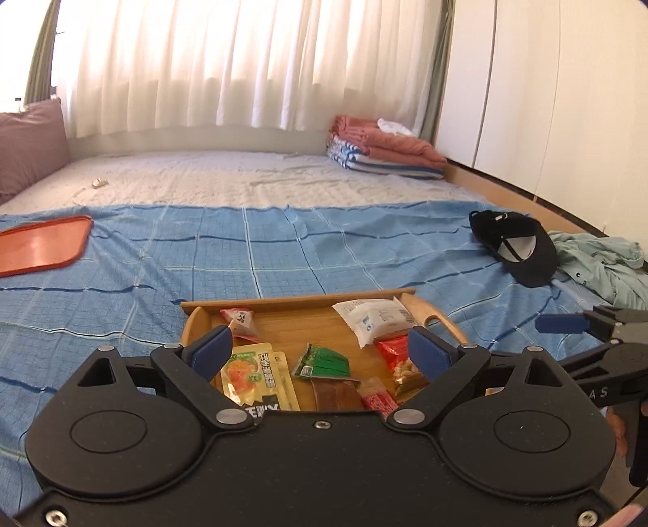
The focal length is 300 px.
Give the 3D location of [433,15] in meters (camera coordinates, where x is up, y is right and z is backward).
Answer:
(1.524, 0.703, -1.377)

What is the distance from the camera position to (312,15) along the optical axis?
123.2 centimetres

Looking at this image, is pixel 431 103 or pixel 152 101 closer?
pixel 152 101

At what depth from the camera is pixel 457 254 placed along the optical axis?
683mm

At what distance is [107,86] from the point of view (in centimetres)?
108.0

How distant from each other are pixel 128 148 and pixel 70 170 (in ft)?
1.21

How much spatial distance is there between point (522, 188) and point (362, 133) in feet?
2.56

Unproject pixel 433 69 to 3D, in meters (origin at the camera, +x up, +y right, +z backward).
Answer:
(1.172, 0.699, -1.555)

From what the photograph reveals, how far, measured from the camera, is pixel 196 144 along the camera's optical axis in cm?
142.3

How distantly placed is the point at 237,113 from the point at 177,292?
128.5 cm

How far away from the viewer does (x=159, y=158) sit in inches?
48.94

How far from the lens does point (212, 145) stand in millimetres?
1457

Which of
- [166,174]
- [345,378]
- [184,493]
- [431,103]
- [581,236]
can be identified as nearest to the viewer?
[184,493]

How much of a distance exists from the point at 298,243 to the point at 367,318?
28.3 centimetres

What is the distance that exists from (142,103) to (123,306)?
53.24 inches

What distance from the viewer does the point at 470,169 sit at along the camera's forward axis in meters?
1.40

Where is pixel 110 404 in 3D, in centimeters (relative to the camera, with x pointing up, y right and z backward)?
(-3.6, -5.1, -5.3)

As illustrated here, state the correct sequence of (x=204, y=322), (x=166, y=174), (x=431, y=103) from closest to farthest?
(x=204, y=322) → (x=166, y=174) → (x=431, y=103)

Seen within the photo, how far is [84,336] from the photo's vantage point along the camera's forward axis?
0.992ft

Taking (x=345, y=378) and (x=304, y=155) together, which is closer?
(x=345, y=378)

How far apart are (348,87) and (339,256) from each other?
4.401ft

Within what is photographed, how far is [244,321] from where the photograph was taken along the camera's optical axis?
0.37 metres
